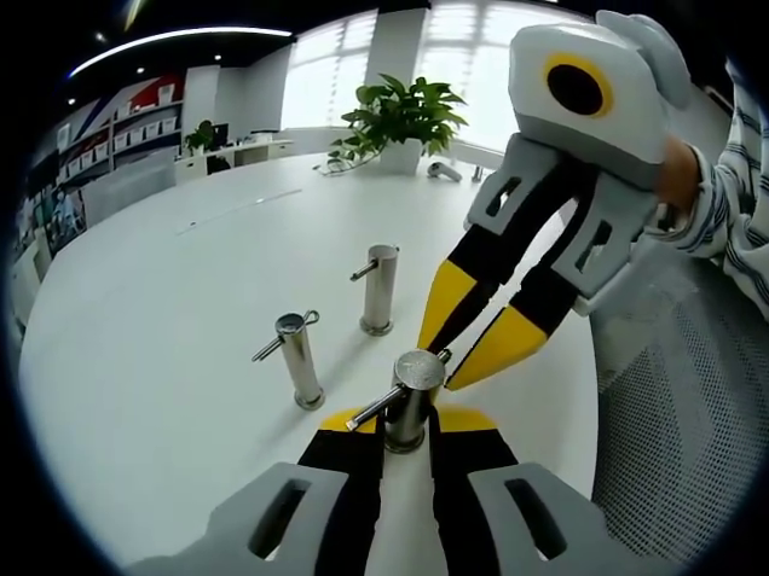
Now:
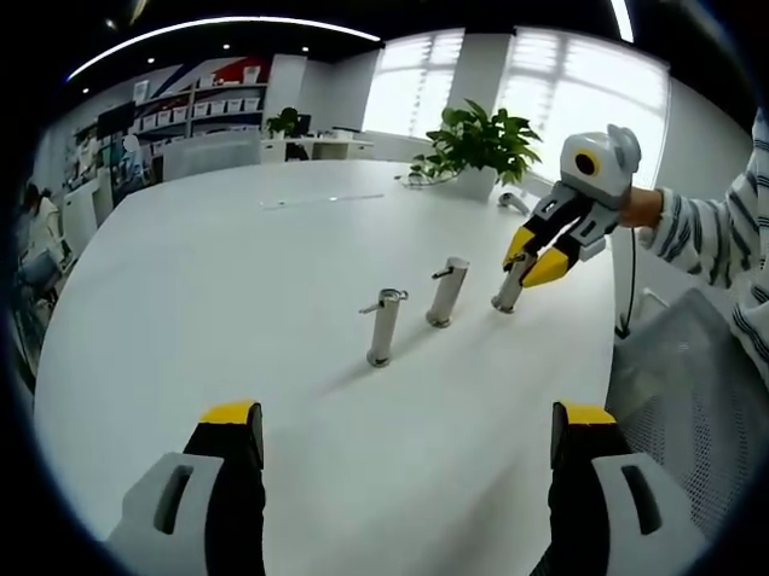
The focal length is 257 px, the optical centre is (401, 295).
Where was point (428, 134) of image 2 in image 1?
[344, 117]
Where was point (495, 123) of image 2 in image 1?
[413, 94]
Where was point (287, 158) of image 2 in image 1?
[209, 173]
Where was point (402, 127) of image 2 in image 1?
[320, 118]
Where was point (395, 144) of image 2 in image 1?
[316, 136]
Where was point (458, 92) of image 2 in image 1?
[374, 72]
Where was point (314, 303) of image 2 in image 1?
[228, 339]
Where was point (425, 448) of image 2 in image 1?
[393, 500]
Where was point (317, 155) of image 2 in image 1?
[239, 163]
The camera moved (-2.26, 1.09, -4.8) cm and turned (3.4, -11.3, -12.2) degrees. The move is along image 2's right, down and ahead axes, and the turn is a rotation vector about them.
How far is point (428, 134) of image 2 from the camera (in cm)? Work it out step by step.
Match in image 1: (344, 117)
Lens distortion: too large to triangulate
Depth ≈ 76.8 cm
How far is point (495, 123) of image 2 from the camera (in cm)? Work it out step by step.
Match in image 1: (413, 94)
Lens distortion: too large to triangulate
Depth ≈ 70.9 cm
